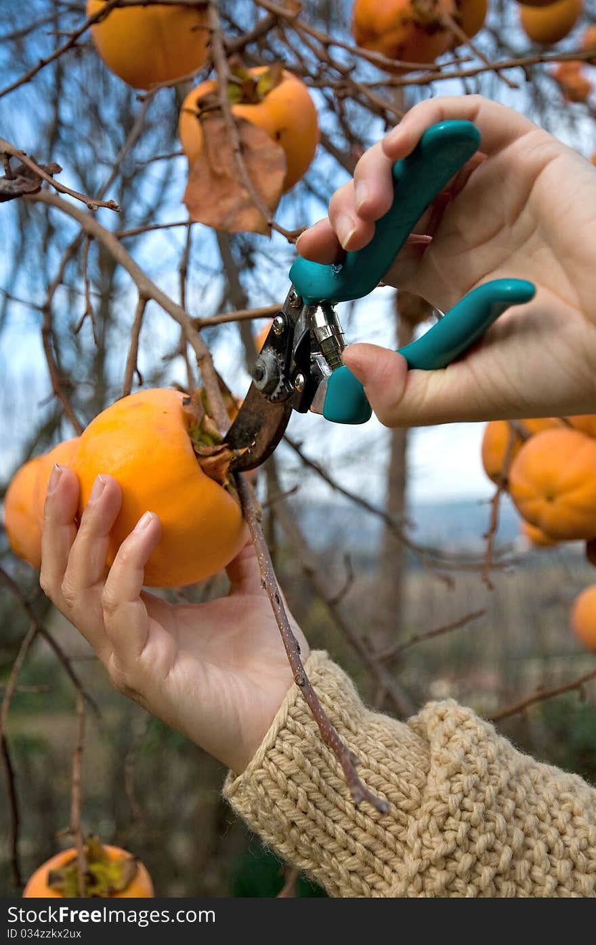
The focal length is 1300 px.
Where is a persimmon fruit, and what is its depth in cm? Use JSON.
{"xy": [163, 484], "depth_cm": 55.1}
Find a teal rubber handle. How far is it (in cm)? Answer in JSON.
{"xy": [431, 345], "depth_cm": 48.8}
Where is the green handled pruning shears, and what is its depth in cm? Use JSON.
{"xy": [320, 328], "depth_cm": 54.4}
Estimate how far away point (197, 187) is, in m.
0.68
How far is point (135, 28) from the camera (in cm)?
74.1
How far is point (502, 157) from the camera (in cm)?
51.2
